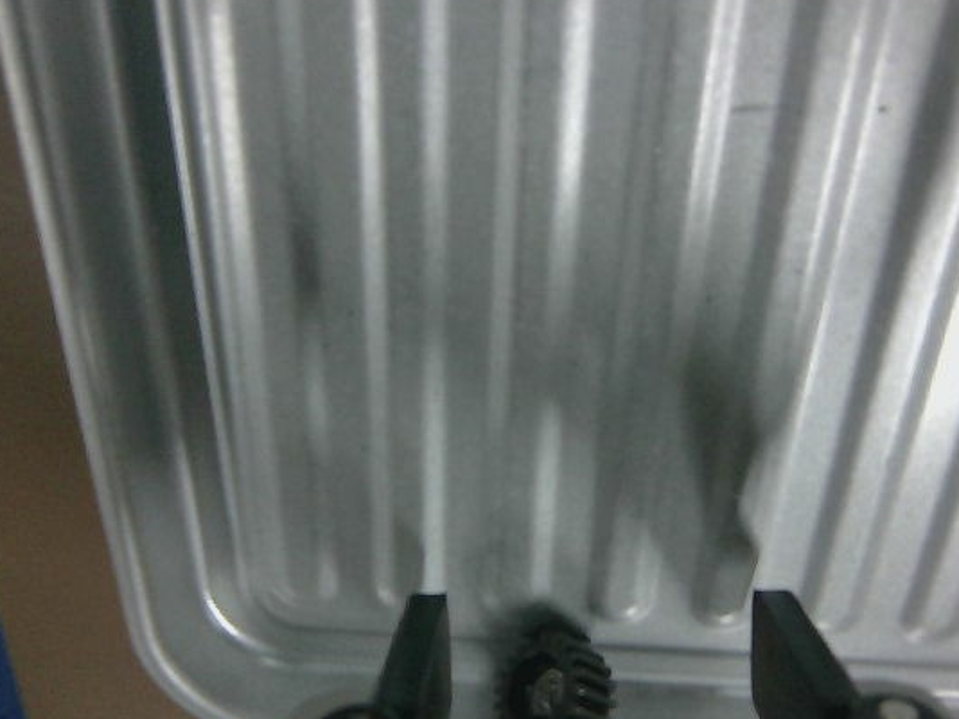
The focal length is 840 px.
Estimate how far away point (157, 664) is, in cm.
15.7
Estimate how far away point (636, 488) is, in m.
0.151
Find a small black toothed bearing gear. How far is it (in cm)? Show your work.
Pixel: (555, 698)
Edges: (505, 674), (610, 709)
Size in the image = sqrt((610 - 505)^2 + (709 - 674)^2) = 111 px
Physical size ≈ 2.1 cm
Depth = focal length * physical size / size in the image = 840 * 2.1 / 111 = 15.9 cm
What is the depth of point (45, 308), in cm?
13.9
